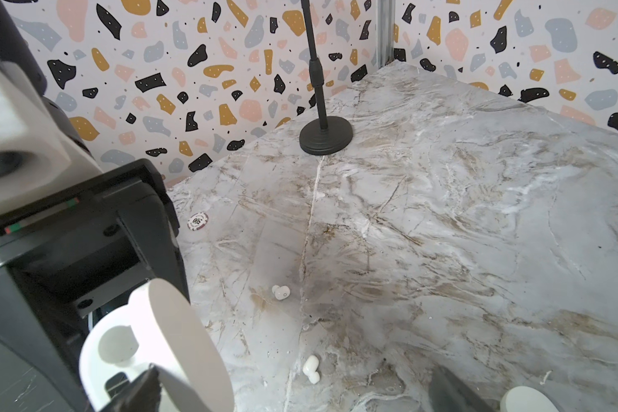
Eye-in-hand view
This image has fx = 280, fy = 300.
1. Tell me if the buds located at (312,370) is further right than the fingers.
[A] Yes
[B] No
A
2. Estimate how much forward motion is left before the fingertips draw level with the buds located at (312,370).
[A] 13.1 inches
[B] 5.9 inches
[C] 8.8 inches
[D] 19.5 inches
B
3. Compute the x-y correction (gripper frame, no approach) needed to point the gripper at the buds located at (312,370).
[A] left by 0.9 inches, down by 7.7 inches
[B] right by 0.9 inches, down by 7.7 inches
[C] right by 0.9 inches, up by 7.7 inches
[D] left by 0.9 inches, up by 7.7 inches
B
